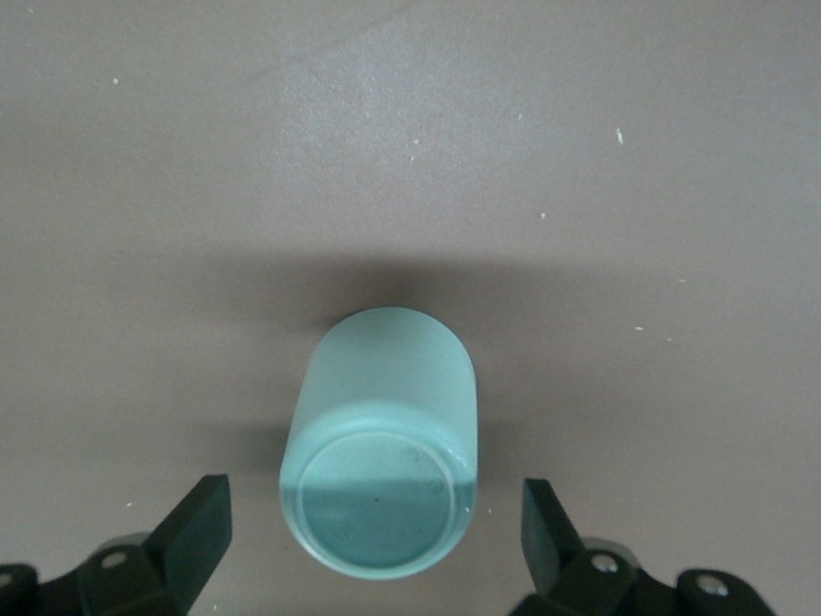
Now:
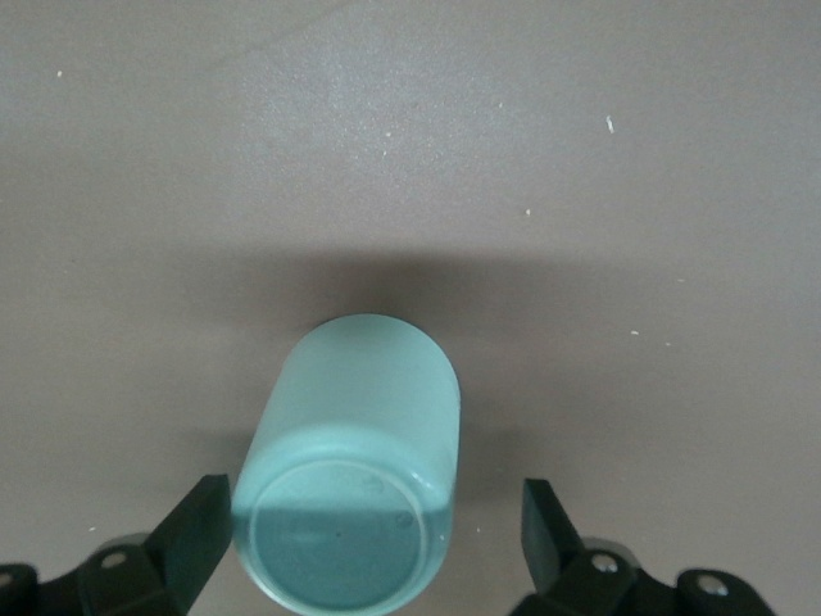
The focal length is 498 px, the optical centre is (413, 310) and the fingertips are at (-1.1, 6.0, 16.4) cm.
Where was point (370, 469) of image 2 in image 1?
[408, 440]
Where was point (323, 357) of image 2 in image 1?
[355, 344]
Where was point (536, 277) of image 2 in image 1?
[549, 276]
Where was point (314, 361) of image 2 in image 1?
[347, 348]
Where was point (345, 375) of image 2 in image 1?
[379, 360]
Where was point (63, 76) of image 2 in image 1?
[119, 83]
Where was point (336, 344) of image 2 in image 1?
[366, 333]
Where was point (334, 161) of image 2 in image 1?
[365, 165]
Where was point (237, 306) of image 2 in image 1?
[270, 299]
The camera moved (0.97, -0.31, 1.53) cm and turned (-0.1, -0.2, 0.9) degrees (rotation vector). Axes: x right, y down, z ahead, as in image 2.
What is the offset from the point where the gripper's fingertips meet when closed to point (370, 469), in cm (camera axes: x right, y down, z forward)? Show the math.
Same point in image 1: (408, 440)
Lens distortion: small
Without the rotation = (408, 440) rotated by (0.1, 0.2, -0.9) degrees = (412, 439)
Parallax in x = 412 - 370 = 42 px
Pixels from centre = 412 - 413 = -1 px
Depth = (focal length * move right - pixels from centre * move ahead) / parallax = (498 * 0.97 - (-1) * 1.53) / 42 = (483.06 - (-1.53)) / 42 = 484.59 / 42 = 11.5 cm
Right of the camera = (x - centre x) * depth / focal length = (370 - 413) * 11.5 / 498 = -1.0 cm
Down from the camera = (y - centre y) * depth / focal length = (469 - 310) * 11.5 / 498 = 3.7 cm
Offset = (right, down, depth) - fingertips = (-1.0, 3.7, 11.5) - (-1.1, 6.0, 16.4) = (0.1, -2.3, -4.9) cm
If I closed now, would that point be between the fingertips? no
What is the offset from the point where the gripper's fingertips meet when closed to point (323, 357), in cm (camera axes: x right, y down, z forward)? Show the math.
Same point in image 1: (355, 344)
Lens distortion: small
Without the rotation = (355, 344) rotated by (0.1, 0.2, -0.9) degrees = (357, 344)
Parallax in x = 357 - 323 = 34 px
Pixels from centre = 357 - 413 = -56 px
Depth = (focal length * move right - pixels from centre * move ahead) / parallax = (498 * 0.97 - (-56) * 1.53) / 34 = (483.06 - (-85.68)) / 34 = 568.74 / 34 = 16.7 cm
Right of the camera = (x - centre x) * depth / focal length = (323 - 413) * 16.7 / 498 = -3.0 cm
Down from the camera = (y - centre y) * depth / focal length = (357 - 310) * 16.7 / 498 = 1.6 cm
Offset = (right, down, depth) - fingertips = (-3.0, 1.6, 16.7) - (-1.1, 6.0, 16.4) = (-1.9, -4.4, 0.3) cm
If I closed now, would that point be between the fingertips? no
